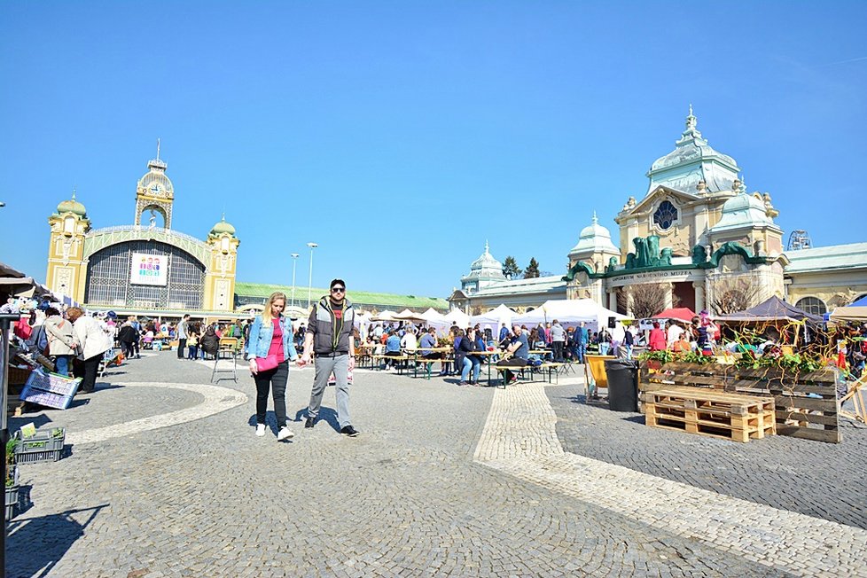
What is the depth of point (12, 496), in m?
3.611
